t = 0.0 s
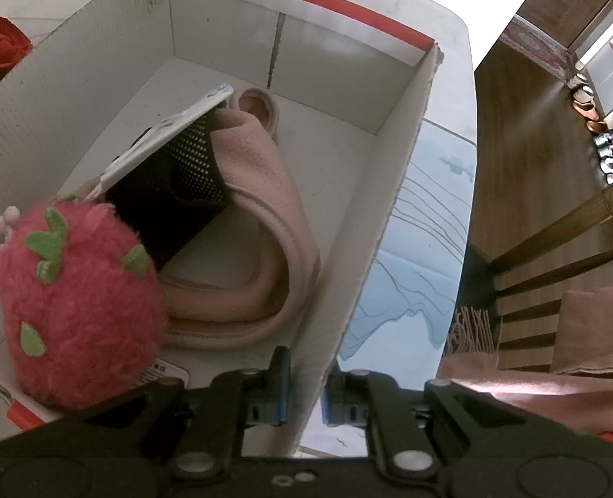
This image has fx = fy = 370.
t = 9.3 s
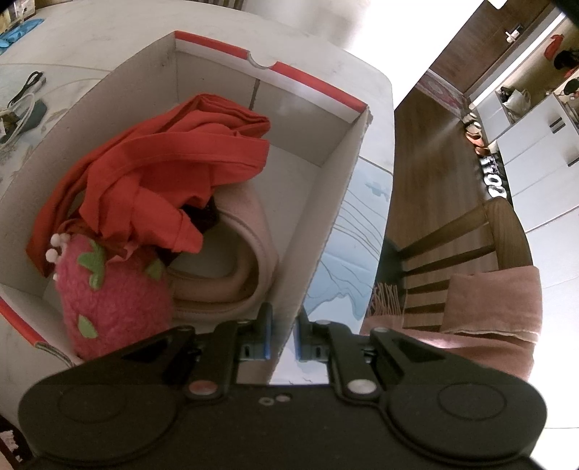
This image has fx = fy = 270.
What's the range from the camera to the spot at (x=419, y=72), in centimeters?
92.4 cm
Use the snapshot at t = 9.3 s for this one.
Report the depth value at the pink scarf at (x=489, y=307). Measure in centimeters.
36.2 cm
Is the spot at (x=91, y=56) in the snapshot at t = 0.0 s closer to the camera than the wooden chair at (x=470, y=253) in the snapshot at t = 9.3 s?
yes
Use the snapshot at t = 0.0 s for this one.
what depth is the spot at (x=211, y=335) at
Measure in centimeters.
19.4 cm
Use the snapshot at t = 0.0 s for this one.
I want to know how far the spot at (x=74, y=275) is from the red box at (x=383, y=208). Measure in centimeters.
12.1 cm
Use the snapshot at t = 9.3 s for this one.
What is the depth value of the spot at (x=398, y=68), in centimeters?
95.6 cm
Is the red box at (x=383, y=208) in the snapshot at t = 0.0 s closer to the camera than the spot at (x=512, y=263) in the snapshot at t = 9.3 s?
yes
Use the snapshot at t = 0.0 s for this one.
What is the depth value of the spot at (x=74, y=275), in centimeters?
10.9 cm
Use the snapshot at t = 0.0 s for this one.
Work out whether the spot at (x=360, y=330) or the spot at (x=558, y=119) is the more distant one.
the spot at (x=558, y=119)
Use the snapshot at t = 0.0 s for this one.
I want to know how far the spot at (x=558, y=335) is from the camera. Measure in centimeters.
43.6 cm
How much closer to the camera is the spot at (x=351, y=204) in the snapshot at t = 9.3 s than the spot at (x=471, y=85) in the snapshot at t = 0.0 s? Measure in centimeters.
6.3 cm
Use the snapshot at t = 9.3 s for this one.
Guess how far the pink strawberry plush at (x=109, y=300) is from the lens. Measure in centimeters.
11.3 cm
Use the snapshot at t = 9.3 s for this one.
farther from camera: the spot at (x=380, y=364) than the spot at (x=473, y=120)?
no
